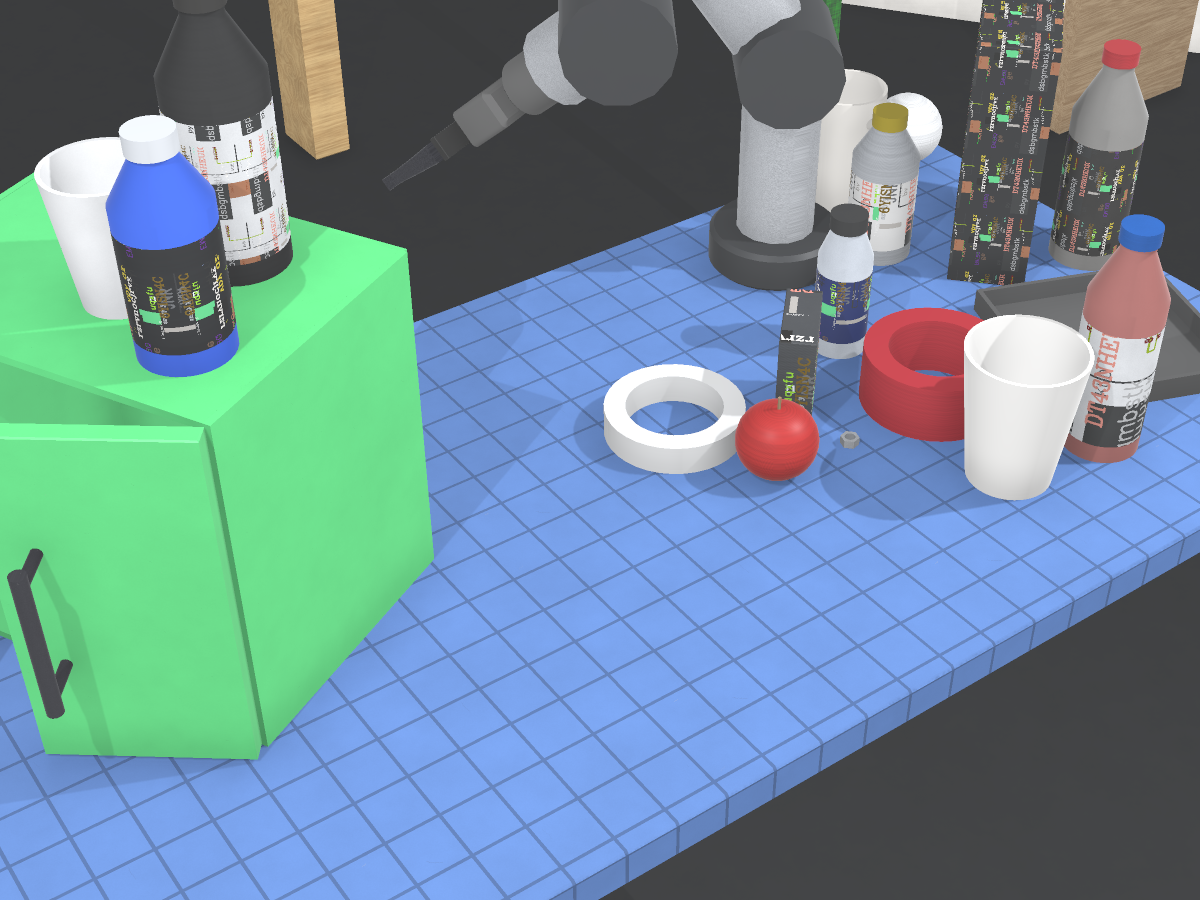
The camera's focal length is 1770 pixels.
- How far does the camera sit from the bottle seen at 886,182?
A) 98 cm
B) 151 cm
- B) 151 cm
- what is distance of the box seen at 1005,139 to the camera
A) 27 cm
B) 47 cm
C) 83 cm
D) 145 cm
- D) 145 cm
- Verify: the surface at 1042,282 has smaller depth from the camera than the surface at 826,575.
A) Yes
B) No
- B) No
- At what distance from the camera does the surface at 745,537 appear?
A) 128 cm
B) 297 cm
C) 195 cm
- A) 128 cm
- Estimate depth: the surface at 913,186.
A) 153 cm
B) 325 cm
- A) 153 cm
